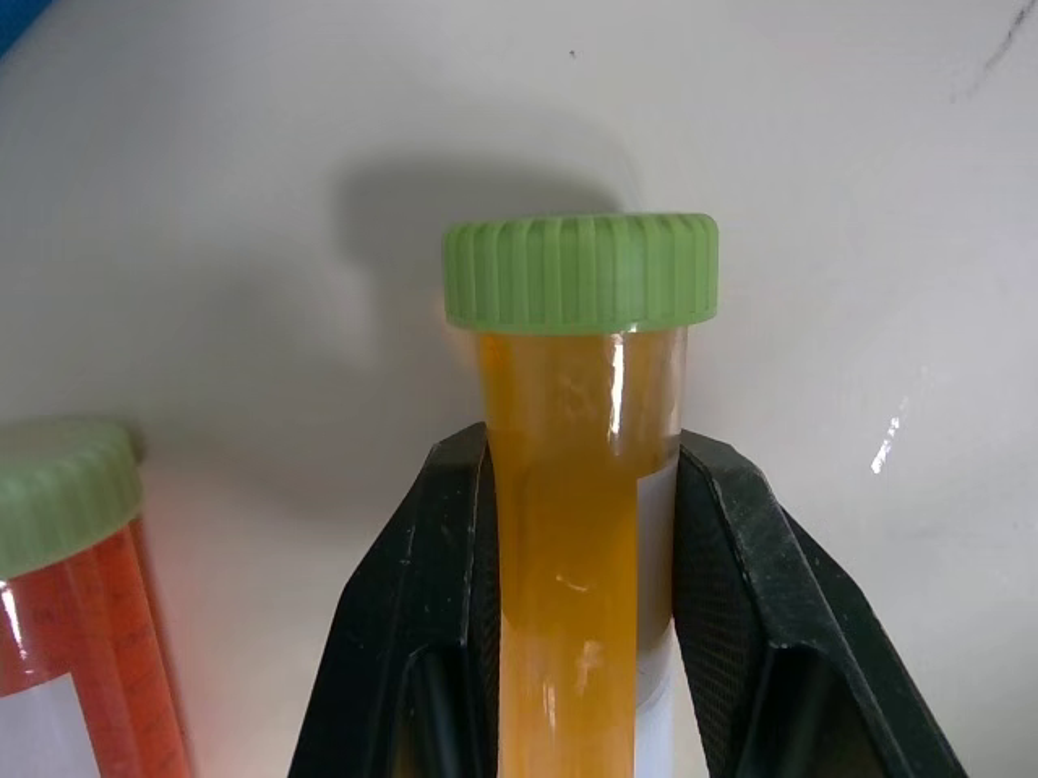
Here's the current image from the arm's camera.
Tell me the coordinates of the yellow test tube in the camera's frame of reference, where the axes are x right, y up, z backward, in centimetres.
(0.6, 0.9, -7.1)
